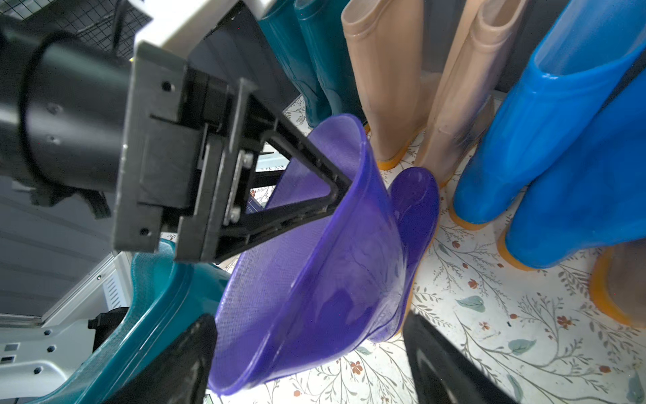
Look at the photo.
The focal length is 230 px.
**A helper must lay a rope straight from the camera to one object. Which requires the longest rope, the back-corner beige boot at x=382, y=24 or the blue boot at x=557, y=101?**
the back-corner beige boot

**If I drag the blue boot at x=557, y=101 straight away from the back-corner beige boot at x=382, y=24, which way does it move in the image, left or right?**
right

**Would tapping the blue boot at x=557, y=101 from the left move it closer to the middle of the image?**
no

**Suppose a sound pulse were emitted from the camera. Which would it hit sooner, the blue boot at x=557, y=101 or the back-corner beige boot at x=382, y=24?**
the blue boot

